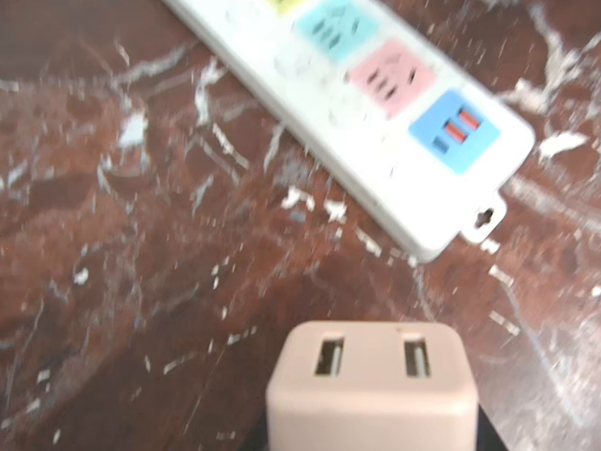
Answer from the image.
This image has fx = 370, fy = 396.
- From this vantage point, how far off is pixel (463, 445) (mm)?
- Its depth is about 62 millimeters.
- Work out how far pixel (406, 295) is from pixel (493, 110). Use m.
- Somewhere around 0.095 meters.
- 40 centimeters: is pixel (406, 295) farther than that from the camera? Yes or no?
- no
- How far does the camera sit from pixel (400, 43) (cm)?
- 18.3 centimeters or so.
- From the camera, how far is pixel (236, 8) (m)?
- That's 0.207 meters.
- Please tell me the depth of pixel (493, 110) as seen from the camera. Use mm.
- Roughly 162 millimeters from the viewpoint.
